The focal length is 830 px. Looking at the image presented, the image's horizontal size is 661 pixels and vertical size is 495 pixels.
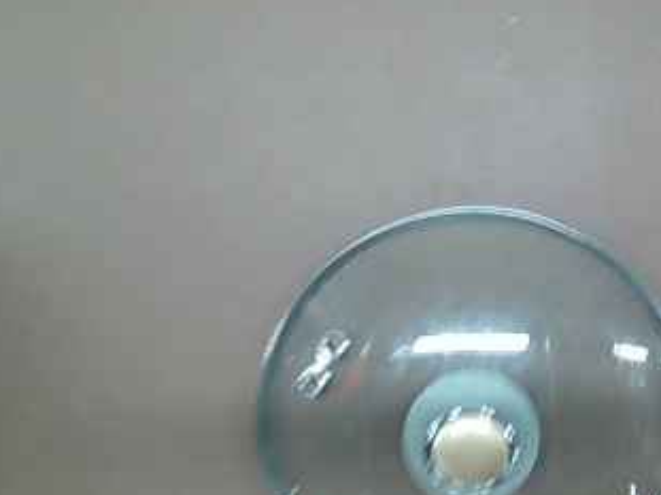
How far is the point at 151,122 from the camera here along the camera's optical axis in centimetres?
47.6

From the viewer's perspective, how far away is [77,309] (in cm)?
48.3

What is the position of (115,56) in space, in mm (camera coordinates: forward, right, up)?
(479, -113, 101)

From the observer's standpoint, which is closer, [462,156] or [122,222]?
[462,156]

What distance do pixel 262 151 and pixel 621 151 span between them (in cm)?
19.5

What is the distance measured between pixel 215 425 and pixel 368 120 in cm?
19.0

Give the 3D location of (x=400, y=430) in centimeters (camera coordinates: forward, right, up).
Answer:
(45.5, 3.9, -10.2)

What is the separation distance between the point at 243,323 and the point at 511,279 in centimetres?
15.0

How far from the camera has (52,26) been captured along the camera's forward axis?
484 millimetres

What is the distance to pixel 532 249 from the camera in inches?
17.48

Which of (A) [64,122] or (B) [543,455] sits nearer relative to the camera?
(B) [543,455]

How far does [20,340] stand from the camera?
0.49m

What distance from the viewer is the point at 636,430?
17.12 inches

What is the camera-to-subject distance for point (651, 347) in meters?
0.43

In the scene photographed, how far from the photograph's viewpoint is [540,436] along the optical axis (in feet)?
1.46

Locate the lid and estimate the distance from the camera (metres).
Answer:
(479, 421), 0.413 metres

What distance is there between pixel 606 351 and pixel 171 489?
0.846 feet

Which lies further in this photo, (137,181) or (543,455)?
(137,181)
